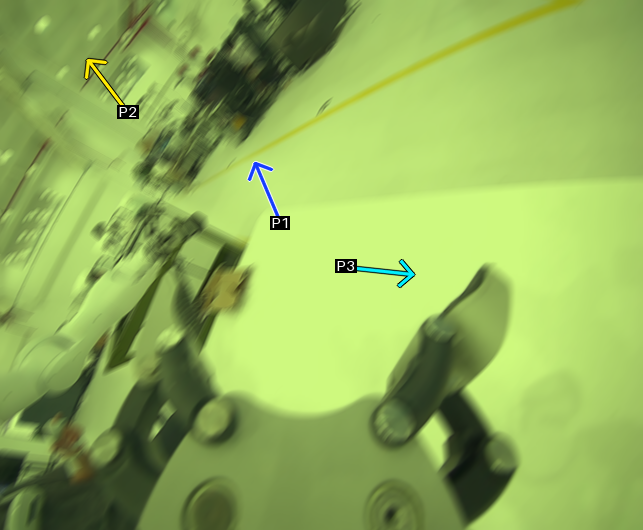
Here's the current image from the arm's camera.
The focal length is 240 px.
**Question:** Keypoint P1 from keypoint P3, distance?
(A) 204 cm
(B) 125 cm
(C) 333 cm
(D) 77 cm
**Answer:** (C) 333 cm

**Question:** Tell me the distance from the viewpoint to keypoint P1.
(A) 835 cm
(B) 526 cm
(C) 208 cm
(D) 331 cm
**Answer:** (D) 331 cm

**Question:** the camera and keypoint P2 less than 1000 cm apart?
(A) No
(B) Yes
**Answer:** (B) Yes

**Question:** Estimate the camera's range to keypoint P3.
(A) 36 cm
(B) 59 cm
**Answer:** (A) 36 cm

